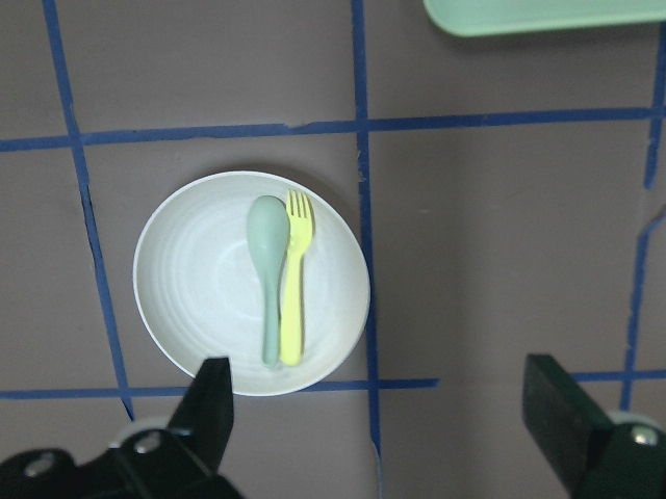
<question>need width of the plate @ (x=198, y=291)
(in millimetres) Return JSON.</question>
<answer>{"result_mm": 201}</answer>
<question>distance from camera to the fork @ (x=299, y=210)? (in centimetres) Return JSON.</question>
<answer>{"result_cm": 41.0}</answer>
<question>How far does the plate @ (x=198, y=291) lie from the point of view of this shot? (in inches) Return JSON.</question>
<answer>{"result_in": 17.3}</answer>
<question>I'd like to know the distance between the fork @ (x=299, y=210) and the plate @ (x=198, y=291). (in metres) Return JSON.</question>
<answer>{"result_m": 0.121}</answer>
